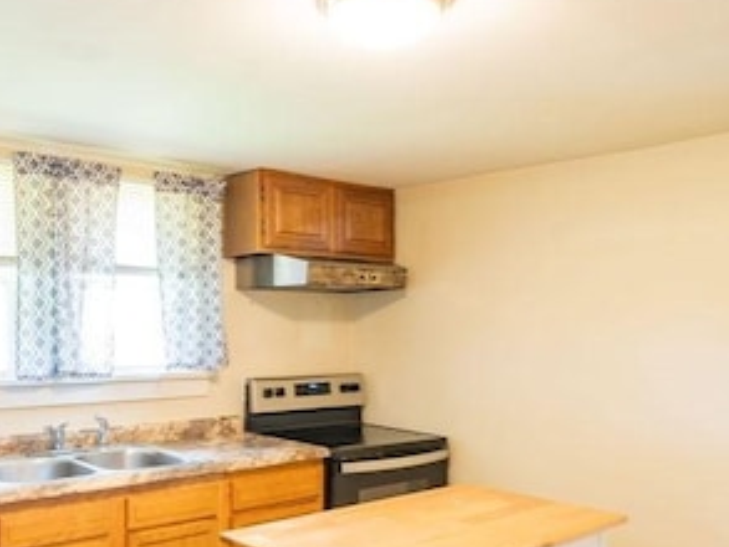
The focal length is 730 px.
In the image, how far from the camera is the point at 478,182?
3862 millimetres

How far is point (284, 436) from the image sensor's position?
3.71m

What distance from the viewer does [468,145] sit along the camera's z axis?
3.26 meters

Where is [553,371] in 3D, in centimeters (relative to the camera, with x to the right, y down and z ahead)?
(82, 46, 354)

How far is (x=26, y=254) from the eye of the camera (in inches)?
112

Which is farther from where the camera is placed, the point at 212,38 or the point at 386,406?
the point at 386,406

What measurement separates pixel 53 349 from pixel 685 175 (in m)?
2.64

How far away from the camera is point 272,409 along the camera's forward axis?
3750mm

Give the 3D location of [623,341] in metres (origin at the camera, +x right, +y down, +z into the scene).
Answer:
(1.05, 0.30, 3.36)

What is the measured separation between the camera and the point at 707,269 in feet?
10.4

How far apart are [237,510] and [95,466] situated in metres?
0.63

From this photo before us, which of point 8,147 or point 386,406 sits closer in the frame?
point 8,147

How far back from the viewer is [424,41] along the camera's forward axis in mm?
2074

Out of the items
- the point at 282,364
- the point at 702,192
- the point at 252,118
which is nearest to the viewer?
the point at 252,118

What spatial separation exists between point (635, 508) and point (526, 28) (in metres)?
2.13

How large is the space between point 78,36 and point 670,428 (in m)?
2.67

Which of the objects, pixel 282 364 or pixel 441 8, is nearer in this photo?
pixel 441 8

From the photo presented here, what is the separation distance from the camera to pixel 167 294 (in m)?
3.36

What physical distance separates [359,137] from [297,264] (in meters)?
0.73

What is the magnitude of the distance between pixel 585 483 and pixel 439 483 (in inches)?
27.0

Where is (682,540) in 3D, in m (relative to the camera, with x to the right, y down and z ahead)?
(1.22, 1.07, 3.14)

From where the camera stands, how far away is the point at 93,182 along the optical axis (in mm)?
3084

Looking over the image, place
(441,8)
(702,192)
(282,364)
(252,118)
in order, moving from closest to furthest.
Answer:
(441,8), (252,118), (702,192), (282,364)
